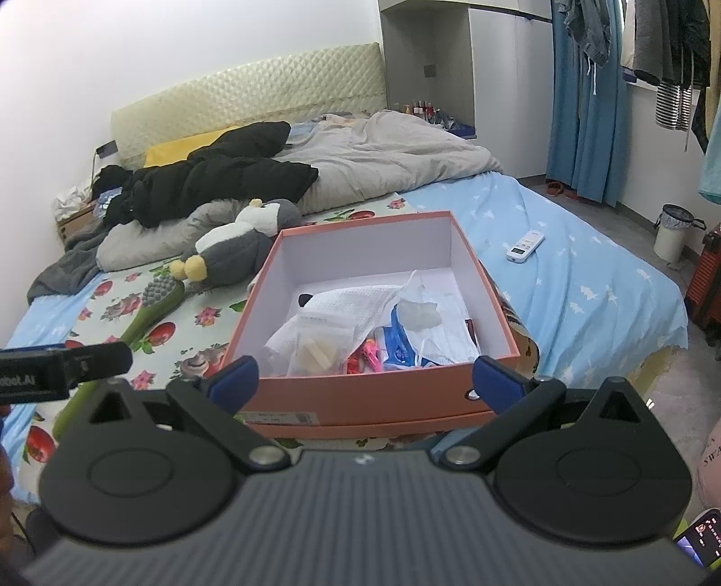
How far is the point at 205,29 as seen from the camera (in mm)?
1501

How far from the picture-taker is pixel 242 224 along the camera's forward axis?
68.9 centimetres

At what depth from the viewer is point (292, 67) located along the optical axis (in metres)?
1.760

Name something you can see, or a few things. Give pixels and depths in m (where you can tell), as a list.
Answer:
- face mask (446, 334): 0.436 m
- orange shoe box (361, 401): 0.323 m
- green massage brush (153, 307): 0.595 m
- white remote (525, 246): 0.643 m
- bin (672, 232)
- white cloth (343, 307): 0.466 m

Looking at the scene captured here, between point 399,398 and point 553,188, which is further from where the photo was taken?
point 553,188

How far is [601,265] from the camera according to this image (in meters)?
0.569

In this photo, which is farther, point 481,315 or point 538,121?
point 538,121

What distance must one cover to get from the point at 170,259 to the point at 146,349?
1.143 ft

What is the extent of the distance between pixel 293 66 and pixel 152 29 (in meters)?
1.045

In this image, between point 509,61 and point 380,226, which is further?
point 509,61

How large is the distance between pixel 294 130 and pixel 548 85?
186.3 cm

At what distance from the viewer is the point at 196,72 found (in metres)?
1.645

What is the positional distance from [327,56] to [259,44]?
45.4cm

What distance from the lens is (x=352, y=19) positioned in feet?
5.691

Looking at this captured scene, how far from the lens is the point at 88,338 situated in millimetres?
562

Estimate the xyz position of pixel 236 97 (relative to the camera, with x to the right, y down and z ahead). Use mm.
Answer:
(-810, -1136, 1761)

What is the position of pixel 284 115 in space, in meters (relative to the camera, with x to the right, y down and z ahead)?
(-0.517, -1.032, 1.898)

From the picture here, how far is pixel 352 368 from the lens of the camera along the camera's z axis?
0.435 meters
